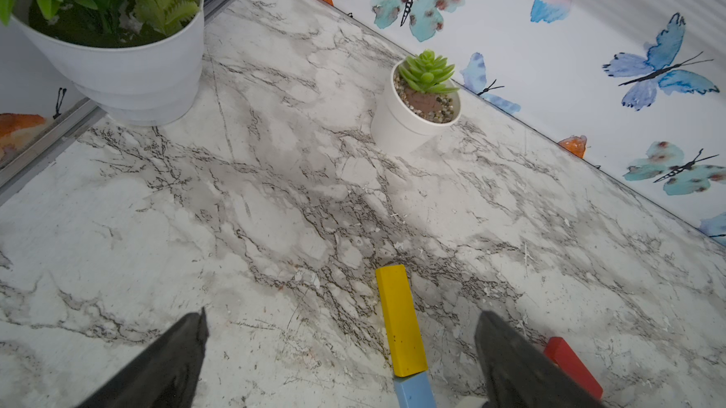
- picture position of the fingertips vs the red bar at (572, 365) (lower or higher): Higher.
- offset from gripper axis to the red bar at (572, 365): Right by 262 millimetres, then down by 233 millimetres.
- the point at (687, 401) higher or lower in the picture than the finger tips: Lower.
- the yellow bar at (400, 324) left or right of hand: Right.
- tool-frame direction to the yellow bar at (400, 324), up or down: Down.
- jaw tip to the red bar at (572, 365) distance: 369 millimetres.
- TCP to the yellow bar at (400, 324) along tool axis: 112 millimetres.
